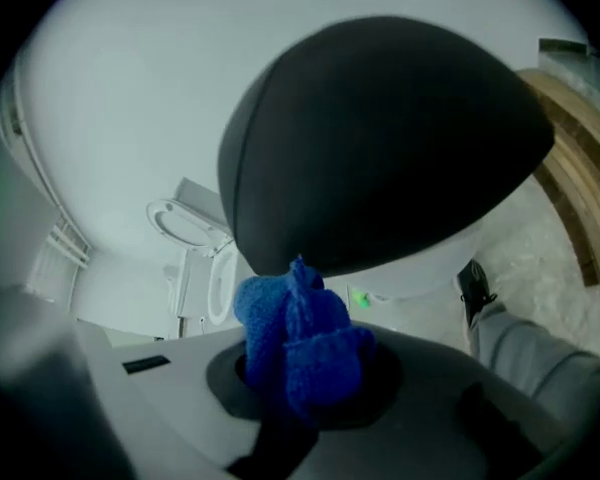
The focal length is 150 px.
[request] what's the real distance the point at (230, 316) to the point at (212, 308)
[reply] 9.2 inches
[request] Can you estimate how far the point at (198, 267) is from the point at (173, 175)?
[reply] 40.5 inches
[request] Along the viewing direction, how far away is the point at (173, 175)?
[reply] 36.2 inches
[request] How far is the point at (212, 308) from me, looking through this camera?
[reply] 29.8 inches
[request] In this image, is the point at (198, 267) over 110 inches away from the camera? Write 1 for yes and 0 for no.
[reply] 0
[request] Is the point at (185, 242) in excess of 10 inches from the lens? Write 1 for yes and 0 for no.
[reply] 1
[request] How far off is the point at (172, 198) from the point at (185, 242)?
[reply] 14.9 inches
[request] distance camera the point at (187, 126)
[reply] 24.6 inches
